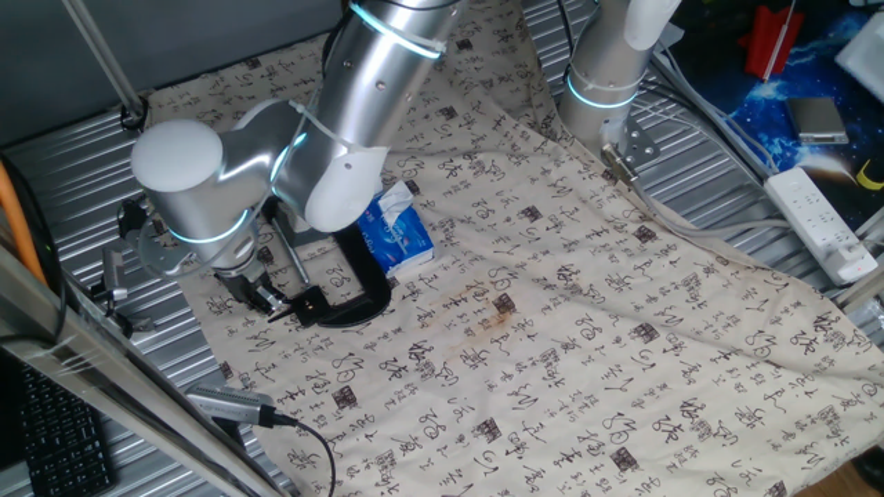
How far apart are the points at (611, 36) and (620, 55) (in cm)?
3.7
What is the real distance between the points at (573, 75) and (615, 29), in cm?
14.1
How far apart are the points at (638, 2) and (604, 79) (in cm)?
16.9
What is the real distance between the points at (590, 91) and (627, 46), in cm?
11.7
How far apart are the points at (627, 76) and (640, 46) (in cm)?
6.5
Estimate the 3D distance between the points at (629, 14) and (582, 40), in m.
0.131
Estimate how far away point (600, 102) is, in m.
1.091
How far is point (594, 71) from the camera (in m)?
1.040
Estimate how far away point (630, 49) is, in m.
0.981
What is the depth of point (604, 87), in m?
1.059
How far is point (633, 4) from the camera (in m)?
0.897
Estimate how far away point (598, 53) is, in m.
1.011
